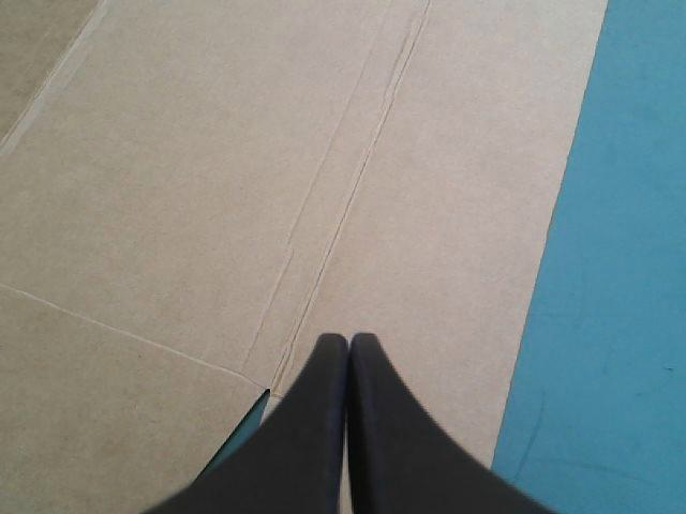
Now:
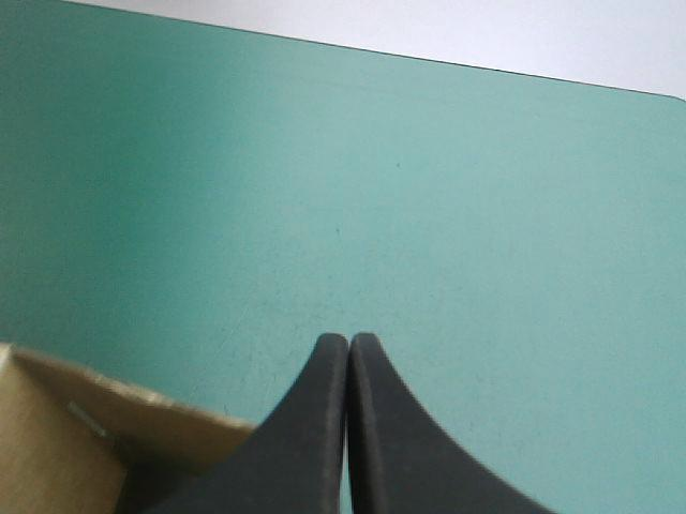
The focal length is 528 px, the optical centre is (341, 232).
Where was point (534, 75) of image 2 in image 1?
out of view
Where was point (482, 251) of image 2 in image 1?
out of view
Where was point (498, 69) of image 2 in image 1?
out of view
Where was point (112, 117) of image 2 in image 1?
out of view
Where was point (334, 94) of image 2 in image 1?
out of view
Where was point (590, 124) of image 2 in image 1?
out of view
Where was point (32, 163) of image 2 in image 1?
out of view
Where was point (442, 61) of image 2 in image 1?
out of view
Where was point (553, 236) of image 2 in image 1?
out of view
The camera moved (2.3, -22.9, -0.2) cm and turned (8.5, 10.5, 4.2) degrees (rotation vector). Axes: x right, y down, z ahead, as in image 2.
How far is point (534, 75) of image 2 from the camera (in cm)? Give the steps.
In image 1: out of view, so can't triangulate
Depth ≈ 54.7 cm
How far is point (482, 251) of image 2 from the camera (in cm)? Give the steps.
In image 1: out of view, so can't triangulate
Depth ≈ 43.0 cm
